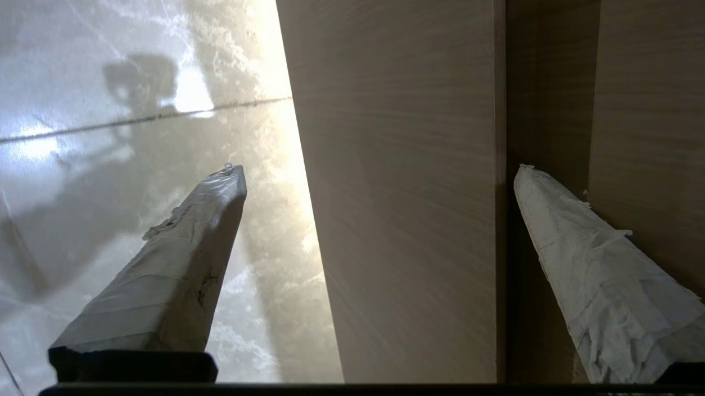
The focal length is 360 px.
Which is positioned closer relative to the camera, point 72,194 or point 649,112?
point 649,112

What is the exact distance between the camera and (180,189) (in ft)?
1.755

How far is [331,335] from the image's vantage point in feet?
2.262

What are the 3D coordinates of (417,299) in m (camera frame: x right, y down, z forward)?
(0.036, 0.057, 0.202)

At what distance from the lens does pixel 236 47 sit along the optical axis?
520 mm

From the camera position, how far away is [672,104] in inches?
3.36

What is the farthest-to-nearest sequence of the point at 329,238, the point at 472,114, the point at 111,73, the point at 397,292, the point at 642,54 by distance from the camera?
1. the point at 111,73
2. the point at 329,238
3. the point at 397,292
4. the point at 472,114
5. the point at 642,54

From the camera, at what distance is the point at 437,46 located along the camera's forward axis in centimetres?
13.8

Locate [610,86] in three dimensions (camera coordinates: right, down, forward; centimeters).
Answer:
(7.0, -3.0, 9.7)

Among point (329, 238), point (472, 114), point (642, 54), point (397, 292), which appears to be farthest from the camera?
point (329, 238)

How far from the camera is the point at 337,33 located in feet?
0.710

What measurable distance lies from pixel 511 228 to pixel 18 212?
23.09 inches

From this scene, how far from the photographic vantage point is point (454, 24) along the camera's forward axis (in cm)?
12.8

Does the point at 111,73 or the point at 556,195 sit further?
the point at 111,73

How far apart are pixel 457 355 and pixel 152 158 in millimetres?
488

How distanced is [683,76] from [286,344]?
26.49 inches

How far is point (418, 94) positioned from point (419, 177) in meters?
0.038

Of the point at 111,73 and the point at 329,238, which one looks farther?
the point at 111,73

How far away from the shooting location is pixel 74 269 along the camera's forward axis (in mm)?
503

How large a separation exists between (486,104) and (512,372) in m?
0.116

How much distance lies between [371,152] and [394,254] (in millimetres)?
61

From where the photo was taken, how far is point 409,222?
0.190 meters

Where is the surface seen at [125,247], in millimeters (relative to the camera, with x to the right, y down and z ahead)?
(-326, 71, 522)
